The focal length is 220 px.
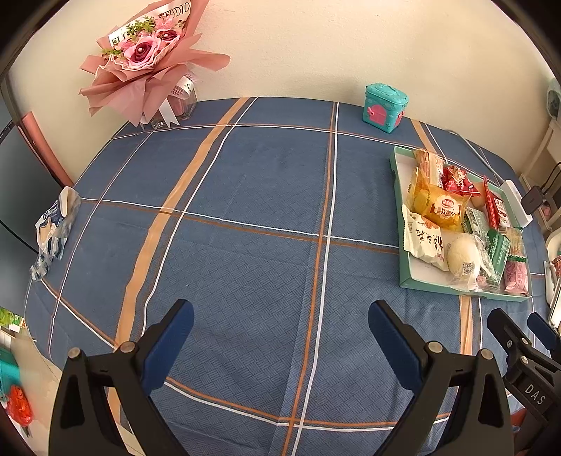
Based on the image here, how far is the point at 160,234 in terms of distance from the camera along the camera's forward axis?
0.270 metres

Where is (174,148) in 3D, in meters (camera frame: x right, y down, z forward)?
(-0.212, -0.186, 0.371)

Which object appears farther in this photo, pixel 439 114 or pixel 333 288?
pixel 439 114

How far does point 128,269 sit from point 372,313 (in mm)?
296

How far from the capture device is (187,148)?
0.365m

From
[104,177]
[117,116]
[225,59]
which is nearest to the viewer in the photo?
[225,59]

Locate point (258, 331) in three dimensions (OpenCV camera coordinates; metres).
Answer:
(-0.021, 0.092, 0.206)

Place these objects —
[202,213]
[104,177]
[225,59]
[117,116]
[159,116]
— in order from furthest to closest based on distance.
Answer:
[117,116] → [159,116] → [104,177] → [225,59] → [202,213]

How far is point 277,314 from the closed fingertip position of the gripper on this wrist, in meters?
0.093

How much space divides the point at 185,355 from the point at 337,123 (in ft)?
1.498

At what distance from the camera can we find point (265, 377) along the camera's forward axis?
0.592 feet

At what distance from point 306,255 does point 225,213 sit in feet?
0.396

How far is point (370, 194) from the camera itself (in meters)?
0.284

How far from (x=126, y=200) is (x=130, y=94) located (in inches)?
8.51

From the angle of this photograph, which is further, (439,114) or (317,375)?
(439,114)

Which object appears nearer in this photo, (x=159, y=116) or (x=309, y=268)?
(x=309, y=268)

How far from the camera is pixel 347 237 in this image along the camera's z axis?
0.833ft

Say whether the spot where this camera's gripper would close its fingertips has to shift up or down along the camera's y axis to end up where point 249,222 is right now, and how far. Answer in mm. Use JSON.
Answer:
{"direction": "up", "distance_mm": 58}

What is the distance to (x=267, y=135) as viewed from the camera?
1.185 ft

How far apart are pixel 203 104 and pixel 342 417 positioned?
2.238 ft

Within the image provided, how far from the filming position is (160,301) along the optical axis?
0.734 feet

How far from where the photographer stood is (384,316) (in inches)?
3.50

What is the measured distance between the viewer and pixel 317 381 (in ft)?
0.577

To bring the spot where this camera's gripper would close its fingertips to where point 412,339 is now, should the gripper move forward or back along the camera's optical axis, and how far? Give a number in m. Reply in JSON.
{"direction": "back", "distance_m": 0.061}

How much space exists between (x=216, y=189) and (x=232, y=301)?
0.552 ft

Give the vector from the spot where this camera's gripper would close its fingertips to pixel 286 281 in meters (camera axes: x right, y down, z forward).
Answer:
(0.008, 0.009, 0.101)

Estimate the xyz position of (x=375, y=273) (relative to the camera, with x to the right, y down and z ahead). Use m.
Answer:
(0.110, 0.038, 0.229)
